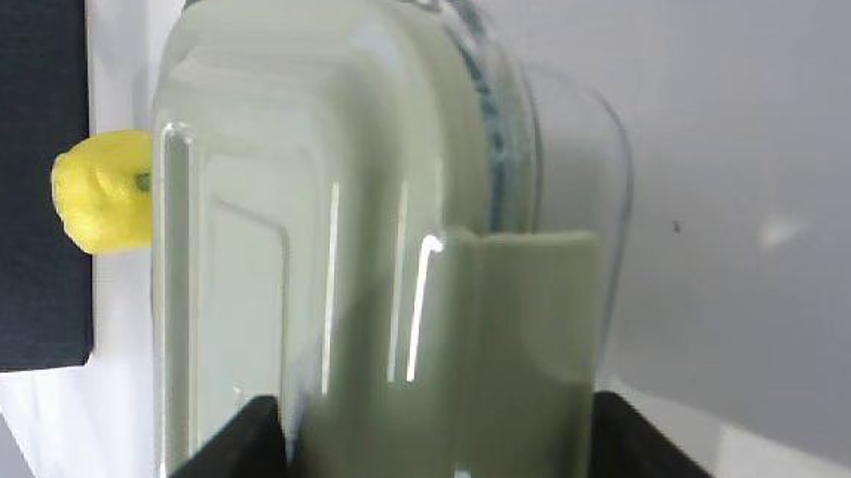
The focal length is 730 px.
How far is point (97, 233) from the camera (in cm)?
27.6
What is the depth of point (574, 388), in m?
0.103
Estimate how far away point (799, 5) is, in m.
0.108
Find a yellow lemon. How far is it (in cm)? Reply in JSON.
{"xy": [103, 174], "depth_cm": 26.5}
